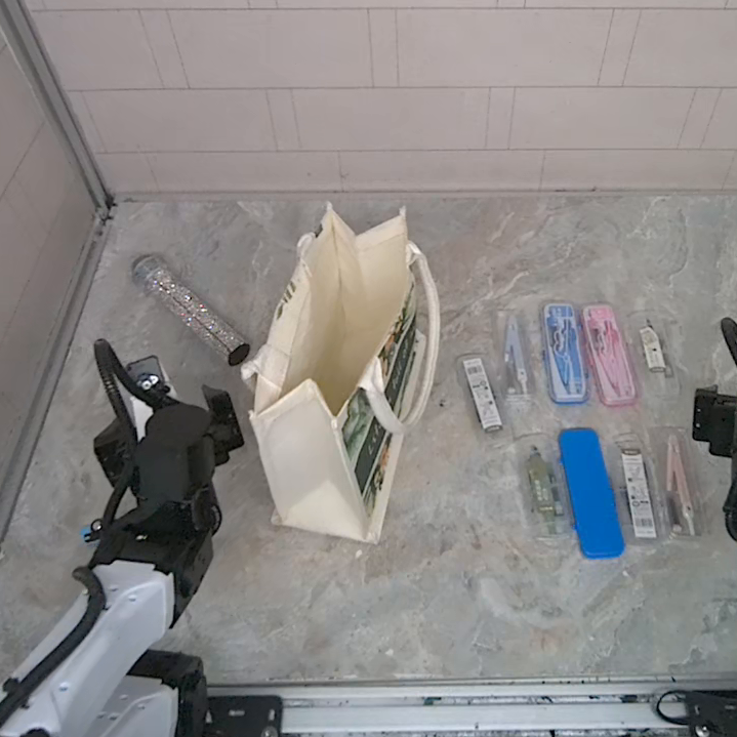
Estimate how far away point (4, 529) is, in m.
0.870
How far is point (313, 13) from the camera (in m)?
1.002
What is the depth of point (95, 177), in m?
1.187
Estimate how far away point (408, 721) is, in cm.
75.3
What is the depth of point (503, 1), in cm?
99.0
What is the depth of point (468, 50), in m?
1.044
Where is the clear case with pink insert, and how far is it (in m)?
(681, 505), 0.878 m
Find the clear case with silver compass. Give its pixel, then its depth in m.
(520, 346), 1.016 m
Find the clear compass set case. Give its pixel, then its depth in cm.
(652, 351), 100.6 cm
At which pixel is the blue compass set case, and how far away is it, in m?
(566, 361), 1.005 m
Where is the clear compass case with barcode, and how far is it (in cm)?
(639, 469), 89.9 cm
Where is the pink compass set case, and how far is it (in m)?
(614, 377), 0.987 m
